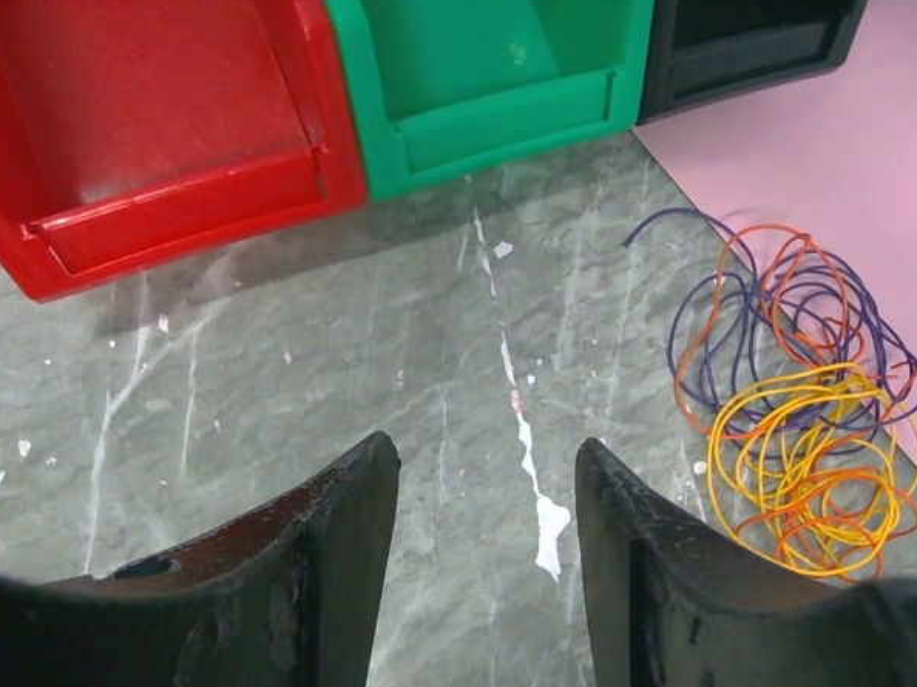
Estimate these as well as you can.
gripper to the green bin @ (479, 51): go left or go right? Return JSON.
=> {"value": "left"}
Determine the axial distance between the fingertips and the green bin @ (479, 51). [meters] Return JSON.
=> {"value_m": 0.223}
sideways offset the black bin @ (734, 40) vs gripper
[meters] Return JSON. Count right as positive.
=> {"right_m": 0.098}
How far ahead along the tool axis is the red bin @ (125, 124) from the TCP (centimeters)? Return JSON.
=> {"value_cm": 15.9}
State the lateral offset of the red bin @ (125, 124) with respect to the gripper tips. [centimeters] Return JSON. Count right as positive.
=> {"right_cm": -15.0}
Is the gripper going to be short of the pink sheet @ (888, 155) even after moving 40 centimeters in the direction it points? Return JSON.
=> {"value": false}
